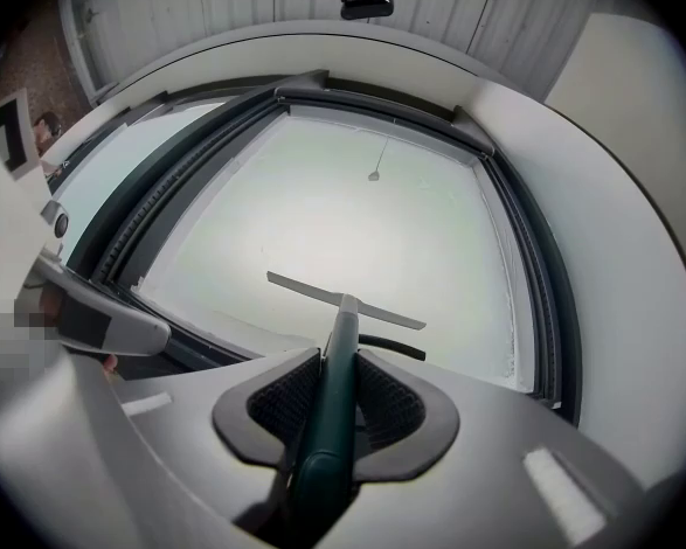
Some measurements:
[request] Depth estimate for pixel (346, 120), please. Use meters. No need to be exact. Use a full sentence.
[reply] Along the camera's viewing axis, pixel (346, 120) is 0.49 m out.
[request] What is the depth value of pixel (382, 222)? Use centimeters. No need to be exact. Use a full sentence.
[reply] The distance from the camera to pixel (382, 222) is 33 cm.
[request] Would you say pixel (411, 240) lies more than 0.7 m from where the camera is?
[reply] no
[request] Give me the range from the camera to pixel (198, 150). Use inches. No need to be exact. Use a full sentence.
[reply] Pixel (198, 150) sits 10 in from the camera.
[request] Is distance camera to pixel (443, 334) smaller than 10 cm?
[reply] no
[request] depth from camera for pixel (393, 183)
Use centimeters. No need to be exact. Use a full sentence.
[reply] From where the picture was taken, pixel (393, 183) is about 39 cm away.
